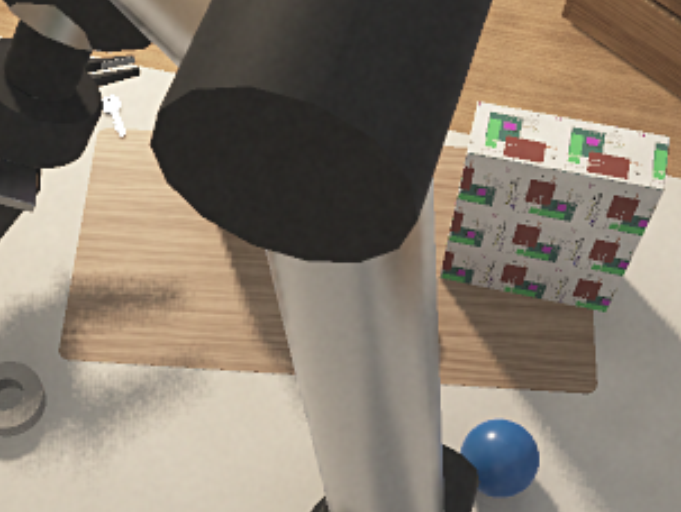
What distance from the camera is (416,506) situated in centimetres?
81.5

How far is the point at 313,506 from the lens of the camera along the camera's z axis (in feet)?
3.49

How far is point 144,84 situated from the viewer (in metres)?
1.30

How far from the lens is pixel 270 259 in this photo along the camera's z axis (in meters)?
0.60

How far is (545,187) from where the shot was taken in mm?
1031

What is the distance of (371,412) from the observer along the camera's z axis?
682mm
